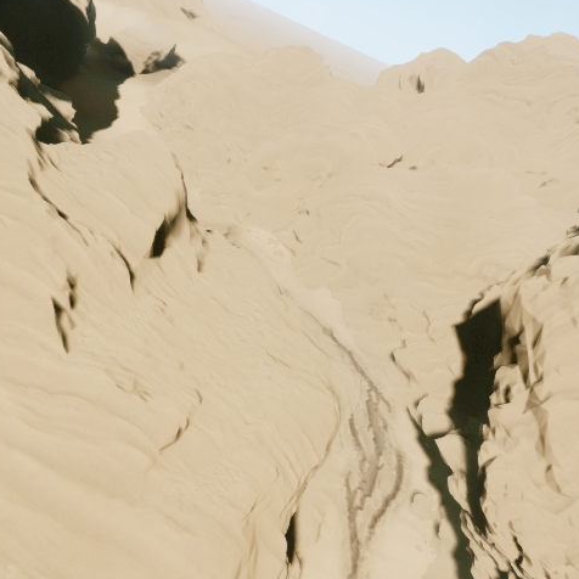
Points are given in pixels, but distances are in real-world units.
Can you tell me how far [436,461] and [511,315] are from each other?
1195 cm

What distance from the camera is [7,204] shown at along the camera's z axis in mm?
15595

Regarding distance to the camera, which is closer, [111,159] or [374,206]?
[111,159]

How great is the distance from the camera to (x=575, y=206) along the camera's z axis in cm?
4025

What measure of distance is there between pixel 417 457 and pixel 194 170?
39.6 m

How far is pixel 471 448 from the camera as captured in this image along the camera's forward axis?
2109cm

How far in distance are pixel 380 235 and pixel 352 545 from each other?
941 inches

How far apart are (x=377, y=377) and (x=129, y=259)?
814 inches

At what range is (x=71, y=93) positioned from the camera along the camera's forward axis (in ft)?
169

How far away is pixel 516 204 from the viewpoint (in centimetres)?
3430

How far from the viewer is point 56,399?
12.7 m

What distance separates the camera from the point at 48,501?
1142 centimetres

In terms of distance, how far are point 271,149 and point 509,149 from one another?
2507 cm

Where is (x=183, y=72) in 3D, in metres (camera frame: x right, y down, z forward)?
(-12.40, -25.23, 47.89)

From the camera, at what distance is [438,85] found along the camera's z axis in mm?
51901

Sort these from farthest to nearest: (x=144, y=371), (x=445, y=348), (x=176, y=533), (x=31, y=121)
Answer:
(x=31, y=121)
(x=445, y=348)
(x=144, y=371)
(x=176, y=533)

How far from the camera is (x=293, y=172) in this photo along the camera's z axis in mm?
41021

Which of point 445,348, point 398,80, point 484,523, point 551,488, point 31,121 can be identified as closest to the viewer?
point 551,488

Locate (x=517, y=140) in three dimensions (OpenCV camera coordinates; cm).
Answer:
(2461, -1592, 4249)

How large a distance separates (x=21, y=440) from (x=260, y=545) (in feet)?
30.0

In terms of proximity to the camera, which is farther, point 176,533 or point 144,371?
point 144,371

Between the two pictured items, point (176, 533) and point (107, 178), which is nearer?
point (176, 533)

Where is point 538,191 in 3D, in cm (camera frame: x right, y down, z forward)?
(2671, -1039, 4184)
